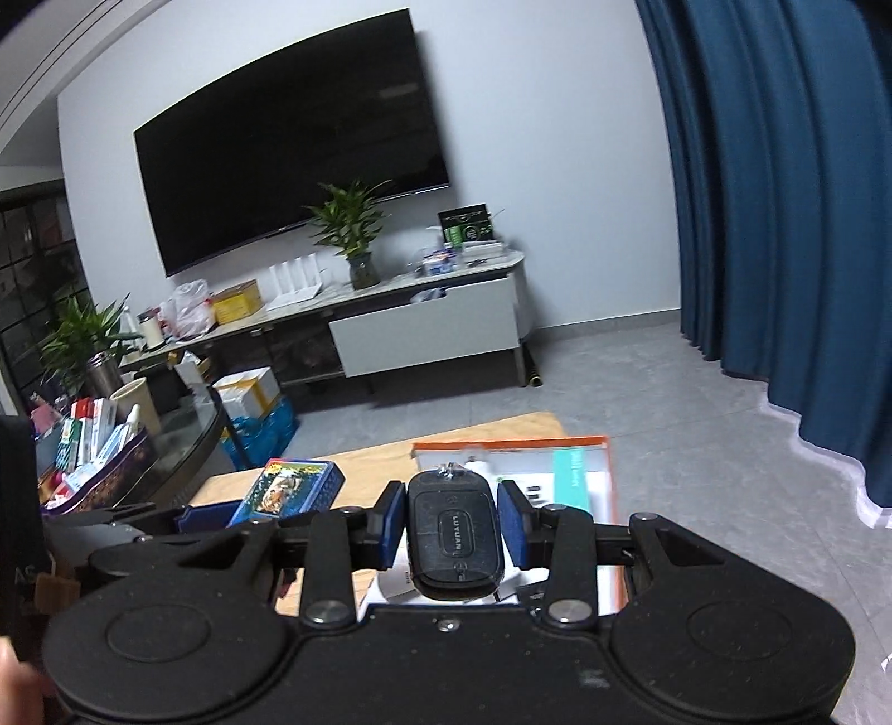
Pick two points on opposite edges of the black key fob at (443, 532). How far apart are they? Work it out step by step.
Real size ≈ 2.6 cm
Opposite edges: (407, 536), (499, 528)
Size in the image = √((499 - 407)² + (536 - 528)²) = 92 px
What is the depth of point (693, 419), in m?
1.053
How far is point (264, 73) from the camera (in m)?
1.157
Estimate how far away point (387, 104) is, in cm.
123.4
